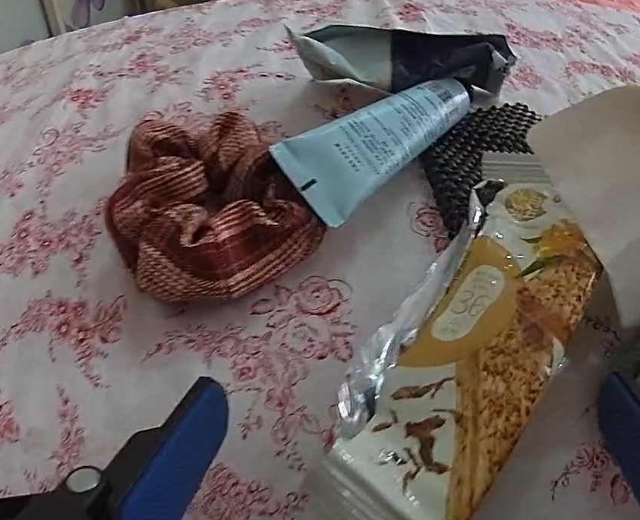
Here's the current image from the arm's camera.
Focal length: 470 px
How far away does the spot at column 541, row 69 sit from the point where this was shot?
26.8 centimeters
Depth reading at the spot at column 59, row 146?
25.3 centimeters
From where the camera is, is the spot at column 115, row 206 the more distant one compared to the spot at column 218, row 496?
Yes
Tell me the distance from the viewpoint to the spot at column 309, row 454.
13.4 centimeters
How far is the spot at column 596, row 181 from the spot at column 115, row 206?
16.7 centimeters
